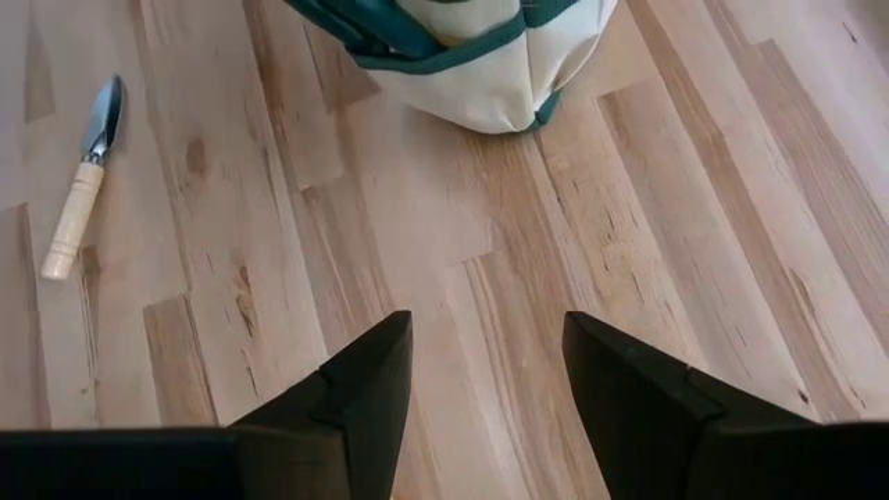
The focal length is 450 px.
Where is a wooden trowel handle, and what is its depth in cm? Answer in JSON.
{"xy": [90, 172], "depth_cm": 34.8}
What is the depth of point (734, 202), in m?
0.273
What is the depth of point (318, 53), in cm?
34.2
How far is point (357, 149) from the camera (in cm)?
32.3
